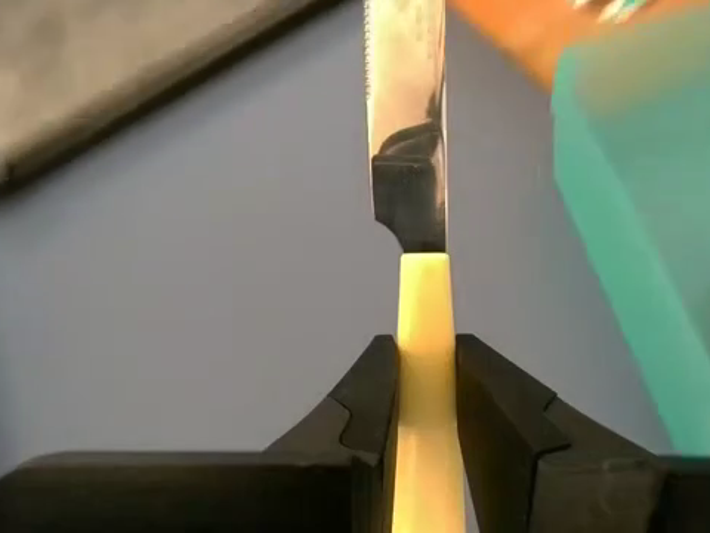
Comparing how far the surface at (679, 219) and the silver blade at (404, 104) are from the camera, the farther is the surface at (679, 219).
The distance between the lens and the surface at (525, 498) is 6 cm.
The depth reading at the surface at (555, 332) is 21 cm.
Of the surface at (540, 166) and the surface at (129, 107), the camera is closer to the surface at (540, 166).
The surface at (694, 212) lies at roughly 22 cm from the camera.
